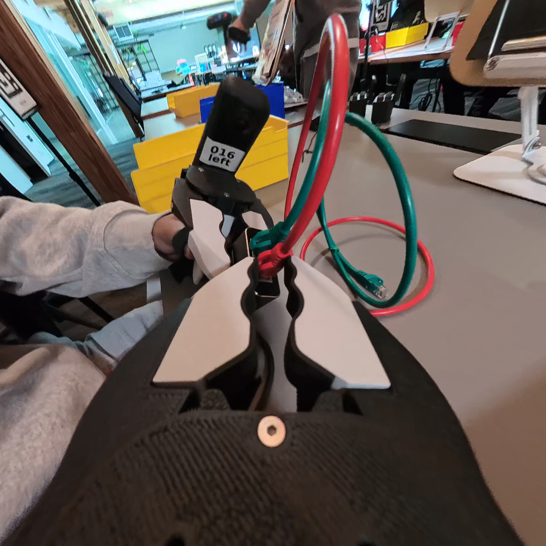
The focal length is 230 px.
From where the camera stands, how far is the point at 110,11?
4339 mm

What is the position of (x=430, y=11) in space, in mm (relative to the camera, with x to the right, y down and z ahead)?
(1006, -1663, 1458)

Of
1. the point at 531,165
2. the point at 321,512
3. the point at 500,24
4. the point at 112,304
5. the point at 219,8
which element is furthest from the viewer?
the point at 219,8

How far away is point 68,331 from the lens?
1.299m

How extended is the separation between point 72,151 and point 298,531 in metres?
2.073

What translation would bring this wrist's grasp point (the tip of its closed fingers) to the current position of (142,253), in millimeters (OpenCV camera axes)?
(-161, -17, 138)

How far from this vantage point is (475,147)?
1.420 ft

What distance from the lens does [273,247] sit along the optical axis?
146mm

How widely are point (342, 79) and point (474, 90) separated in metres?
2.672

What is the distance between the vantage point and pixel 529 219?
0.904ft

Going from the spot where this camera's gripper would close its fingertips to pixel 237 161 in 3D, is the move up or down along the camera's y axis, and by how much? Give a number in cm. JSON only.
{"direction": "up", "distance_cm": 11.1}

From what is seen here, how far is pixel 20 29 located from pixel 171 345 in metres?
1.989

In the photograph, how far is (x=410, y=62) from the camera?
1673 mm

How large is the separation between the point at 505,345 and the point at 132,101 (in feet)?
9.058

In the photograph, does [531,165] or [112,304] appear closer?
[531,165]

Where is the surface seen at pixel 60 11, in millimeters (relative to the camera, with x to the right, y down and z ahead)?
(-3992, -4918, 4313)

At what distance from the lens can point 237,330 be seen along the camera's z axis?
0.264 ft

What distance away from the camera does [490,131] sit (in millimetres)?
470

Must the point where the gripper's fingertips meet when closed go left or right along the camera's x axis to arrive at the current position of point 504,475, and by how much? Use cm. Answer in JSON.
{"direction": "right", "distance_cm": 13.6}

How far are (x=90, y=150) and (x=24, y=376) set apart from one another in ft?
5.911

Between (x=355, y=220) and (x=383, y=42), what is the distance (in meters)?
2.783

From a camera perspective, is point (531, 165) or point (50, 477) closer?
point (50, 477)

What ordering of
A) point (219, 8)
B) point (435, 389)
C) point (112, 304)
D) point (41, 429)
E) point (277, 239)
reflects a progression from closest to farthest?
1. point (435, 389)
2. point (277, 239)
3. point (41, 429)
4. point (112, 304)
5. point (219, 8)

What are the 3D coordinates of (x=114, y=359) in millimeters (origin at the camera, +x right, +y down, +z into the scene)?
(-231, 126, 333)

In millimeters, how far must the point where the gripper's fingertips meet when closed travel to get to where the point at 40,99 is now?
1959

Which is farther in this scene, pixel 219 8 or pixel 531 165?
pixel 219 8

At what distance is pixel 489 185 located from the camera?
0.331 metres
